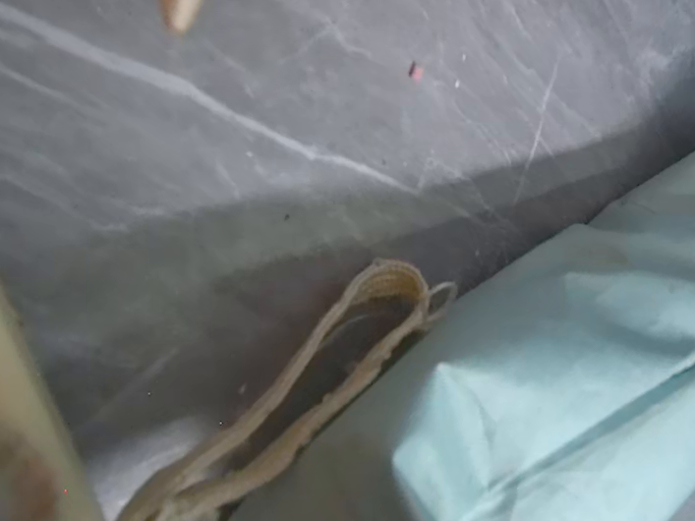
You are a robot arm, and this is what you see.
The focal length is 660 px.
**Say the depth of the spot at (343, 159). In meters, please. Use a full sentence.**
The spot at (343, 159) sits 0.138 m from the camera.

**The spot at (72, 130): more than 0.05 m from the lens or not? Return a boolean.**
true

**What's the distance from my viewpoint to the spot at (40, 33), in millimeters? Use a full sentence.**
Relative to the camera, the spot at (40, 33) sits at a depth of 113 mm.

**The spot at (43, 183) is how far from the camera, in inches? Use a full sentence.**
Along the camera's viewing axis, the spot at (43, 183) is 4.6 in out.

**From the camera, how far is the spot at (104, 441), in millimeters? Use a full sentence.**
In this image, the depth of the spot at (104, 441) is roughly 125 mm.

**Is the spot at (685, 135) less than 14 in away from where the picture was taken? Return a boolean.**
true

